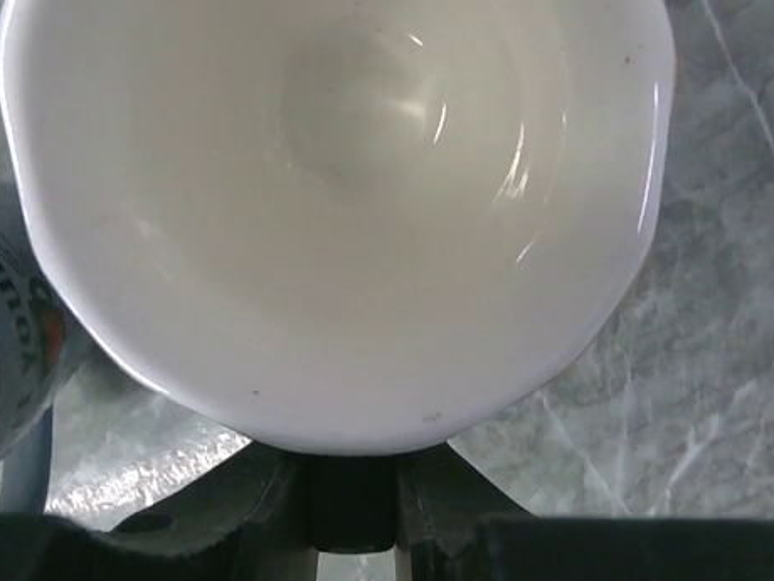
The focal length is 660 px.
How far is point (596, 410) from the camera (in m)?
0.212
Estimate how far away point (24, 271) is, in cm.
12.7
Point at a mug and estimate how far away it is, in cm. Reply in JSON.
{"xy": [340, 164], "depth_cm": 11.5}
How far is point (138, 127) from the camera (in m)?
0.090
